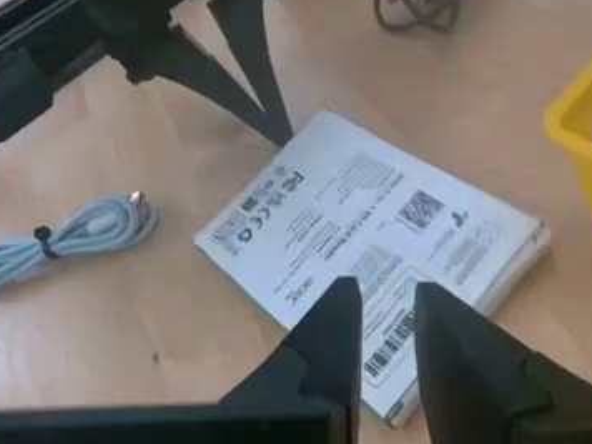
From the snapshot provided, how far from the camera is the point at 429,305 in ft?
0.300

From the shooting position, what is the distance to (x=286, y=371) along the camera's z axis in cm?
6.8

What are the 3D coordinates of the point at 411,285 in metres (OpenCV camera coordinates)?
(0.040, 0.022, 0.183)

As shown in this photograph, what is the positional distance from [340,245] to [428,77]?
0.337 ft

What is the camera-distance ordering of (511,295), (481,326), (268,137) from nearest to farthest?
(481,326), (511,295), (268,137)

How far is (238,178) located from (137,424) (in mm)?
235

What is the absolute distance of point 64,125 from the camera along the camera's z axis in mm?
363

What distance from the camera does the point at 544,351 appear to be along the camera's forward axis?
166 millimetres

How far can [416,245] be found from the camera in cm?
19.0

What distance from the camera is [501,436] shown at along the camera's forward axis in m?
0.063

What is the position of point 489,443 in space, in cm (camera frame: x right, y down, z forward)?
(2.5, 2.8, 6.6)

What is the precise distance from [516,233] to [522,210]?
0.022 metres

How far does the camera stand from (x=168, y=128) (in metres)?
0.315

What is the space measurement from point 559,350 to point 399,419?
56 mm

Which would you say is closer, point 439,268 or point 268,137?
point 439,268

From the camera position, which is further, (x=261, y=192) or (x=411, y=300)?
(x=261, y=192)

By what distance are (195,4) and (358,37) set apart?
0.435ft

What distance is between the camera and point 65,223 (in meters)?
0.275

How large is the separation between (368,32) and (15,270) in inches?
8.60

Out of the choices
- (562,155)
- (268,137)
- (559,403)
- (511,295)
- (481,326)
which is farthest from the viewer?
(268,137)

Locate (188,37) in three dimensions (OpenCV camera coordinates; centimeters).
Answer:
(-4.3, -7.5, 22.6)

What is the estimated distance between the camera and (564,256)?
18.0 centimetres

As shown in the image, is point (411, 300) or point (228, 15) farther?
point (228, 15)
